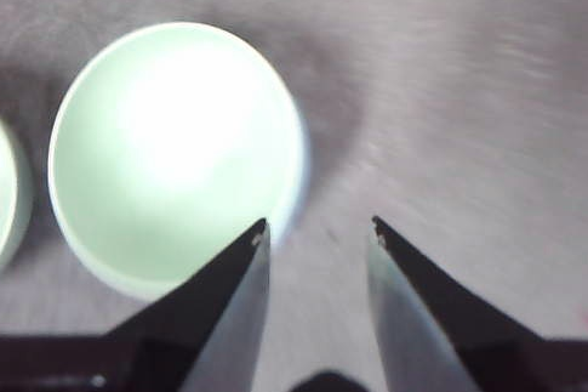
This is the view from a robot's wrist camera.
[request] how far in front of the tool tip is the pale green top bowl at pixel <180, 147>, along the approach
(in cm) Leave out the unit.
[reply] 20
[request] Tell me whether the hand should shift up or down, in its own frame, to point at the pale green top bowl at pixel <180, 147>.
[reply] down
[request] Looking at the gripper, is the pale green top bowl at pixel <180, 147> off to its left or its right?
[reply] left
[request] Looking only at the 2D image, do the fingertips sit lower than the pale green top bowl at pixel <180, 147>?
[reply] yes
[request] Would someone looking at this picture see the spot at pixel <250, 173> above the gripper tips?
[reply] yes
